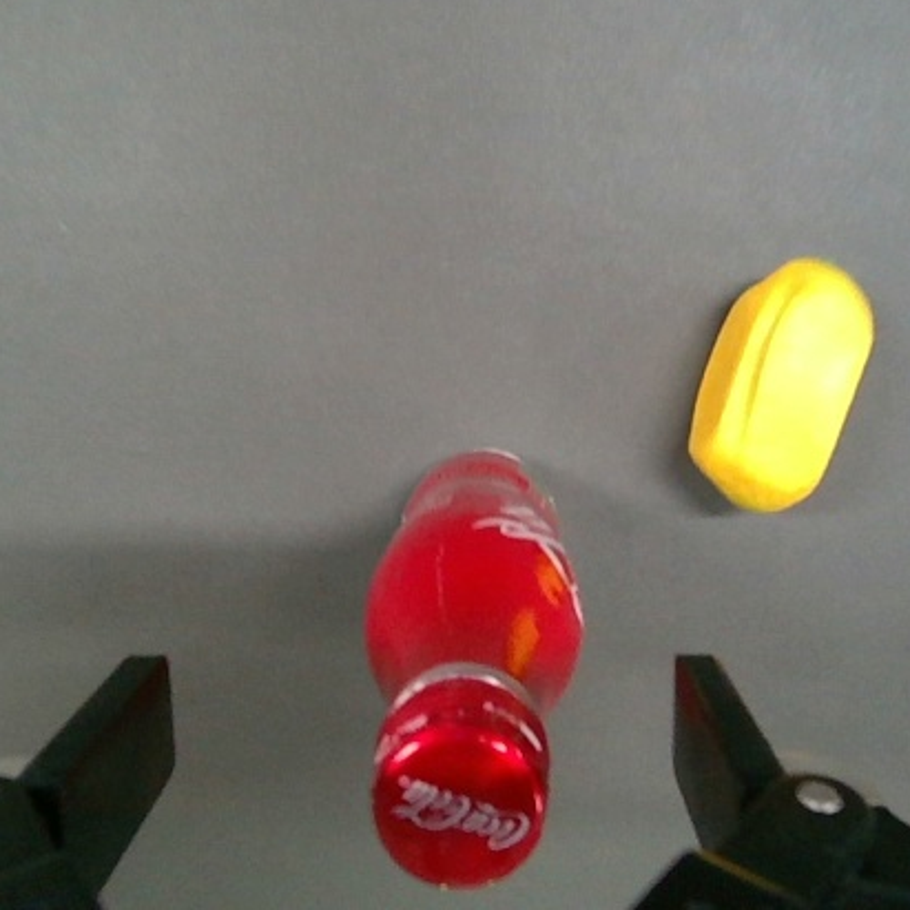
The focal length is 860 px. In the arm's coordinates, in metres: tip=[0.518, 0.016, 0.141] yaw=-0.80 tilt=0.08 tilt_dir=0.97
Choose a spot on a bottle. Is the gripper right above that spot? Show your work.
Bottle: at (472, 601)
Going straight down, the gripper lands at: (412, 672)
Gap right in the picture ≈ 0.011 m
Gap up in the picture ≈ 0.007 m
Picture right, in the arm's axes = (cos(yaw), sin(yaw)) = (cos(-0.80), sin(-0.80)) = (0.697, -0.717)
Picture up, in the arm's axes = (-sin(yaw), cos(yaw)) = (0.717, 0.697)
Move = gap right × picture right + gap up × picture up = 0.011 × (0.697, -0.717) + 0.007 × (0.717, 0.697) = (0.013, -0.003) m
Target = tip + move = (0.518, 0.016) + (0.013, -0.003) = (0.531, 0.013) m
Length of the move = √(0.013² + (-0.003)²) = 0.013 m
Lined up (within 0.02 m)? 0.013 < 0.02, so yes
